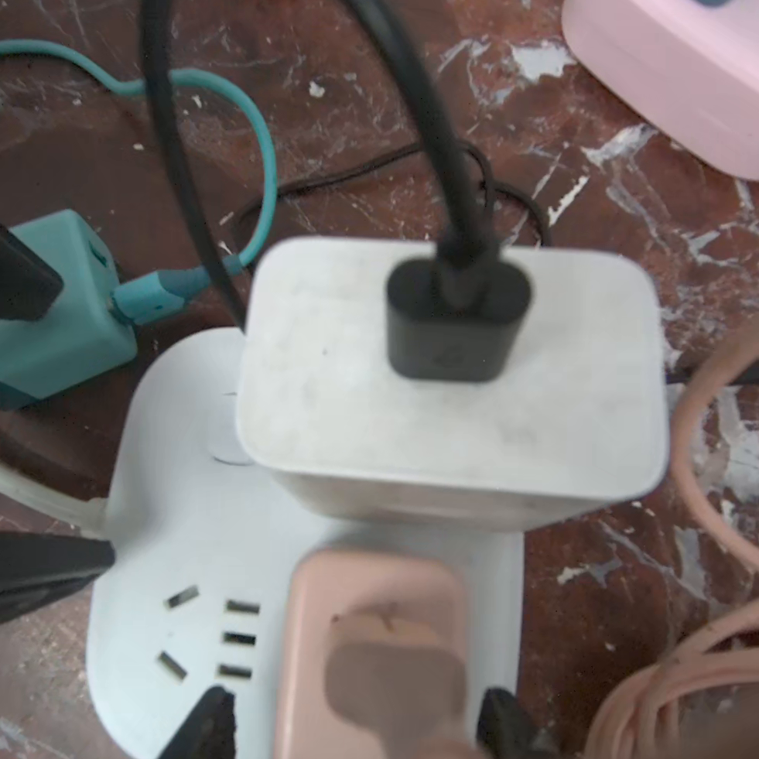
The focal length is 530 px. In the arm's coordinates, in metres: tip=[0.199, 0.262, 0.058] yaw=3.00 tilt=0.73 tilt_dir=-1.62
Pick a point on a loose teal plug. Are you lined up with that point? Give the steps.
Loose teal plug: pixel (29, 349)
Spot straight below the gripper: (343, 712)
Offset right in the picture ≈ -0.087 m
Offset up in the picture ≈ 0.077 m
Picture right, in the arm's axes = (cos(yaw), sin(yaw)) = (cos(3.00), sin(3.00)) = (-0.990, 0.141)
Picture up, in the arm's axes = (-sin(yaw), cos(yaw)) = (-0.141, -0.990)
Move = offset right * picture right + offset up * picture up = -0.087 * (-0.990, 0.141) + 0.077 * (-0.141, -0.990) = (0.075, -0.088) m
Target = tip + move = (0.199, 0.262) + (0.075, -0.088) = (0.274, 0.174) m
Distance to move = sqrt(0.075^2 + (-0.088)^2) = 0.116 m
Lined up (within 0.02 m)? 0.116 >= 0.02, so no
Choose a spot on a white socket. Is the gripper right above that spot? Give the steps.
White socket: pixel (180, 443)
Spot straight below the gripper: (343, 712)
Offset right in the picture ≈ -0.042 m
Offset up in the picture ≈ 0.051 m
Picture right, in the arm's axes = (cos(yaw), sin(yaw)) = (cos(3.00), sin(3.00)) = (-0.990, 0.141)
Picture up, in the arm's axes = (-sin(yaw), cos(yaw)) = (-0.141, -0.990)
Move = offset right * picture right + offset up * picture up = -0.042 * (-0.990, 0.141) + 0.051 * (-0.141, -0.990) = (0.034, -0.056) m
Target = tip + move = (0.199, 0.262) + (0.034, -0.056) = (0.233, 0.206) m
Distance to move = sqrt(0.034^2 + (-0.056)^2) = 0.066 m
Lined up (within 0.02 m)? 0.066 >= 0.02, so no
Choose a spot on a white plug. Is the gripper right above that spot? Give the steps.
White plug: pixel (447, 439)
Spot straight below the gripper: (343, 712)
Offset right in the picture ≈ 0.017 m
Offset up in the picture ≈ 0.038 m
Picture right, in the arm's axes = (cos(yaw), sin(yaw)) = (cos(3.00), sin(3.00)) = (-0.990, 0.141)
Picture up, in the arm's axes = (-sin(yaw), cos(yaw)) = (-0.141, -0.990)
Move = offset right * picture right + offset up * picture up = 0.017 * (-0.990, 0.141) + 0.038 * (-0.141, -0.990) = (-0.022, -0.035) m
Target = tip + move = (0.199, 0.262) + (-0.022, -0.035) = (0.177, 0.227) m
Distance to move = sqrt((-0.022)^2 + (-0.035)^2) = 0.041 m
Lined up (within 0.02 m)? 0.041 >= 0.02, so no
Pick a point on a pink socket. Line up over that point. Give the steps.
Pink socket: pixel (753, 66)
Spot straight below the gripper: (343, 712)
Offset right in the picture ≈ 0.110 m
Offset up in the picture ≈ 0.143 m
Picture right, in the arm's axes = (cos(yaw), sin(yaw)) = (cos(3.00), sin(3.00)) = (-0.990, 0.141)
Picture up, in the arm's axes = (-sin(yaw), cos(yaw)) = (-0.141, -0.990)
Move = offset right * picture right + offset up * picture up = 0.110 * (-0.990, 0.141) + 0.143 * (-0.141, -0.990) = (-0.129, -0.126) m
Target = tip + move = (0.199, 0.262) + (-0.129, -0.126) = (0.070, 0.136) m
Distance to move = sqrt((-0.129)^2 + (-0.126)^2) = 0.180 m
Lined up to begin with (within 0.02 m)? 0.180 >= 0.02, so no
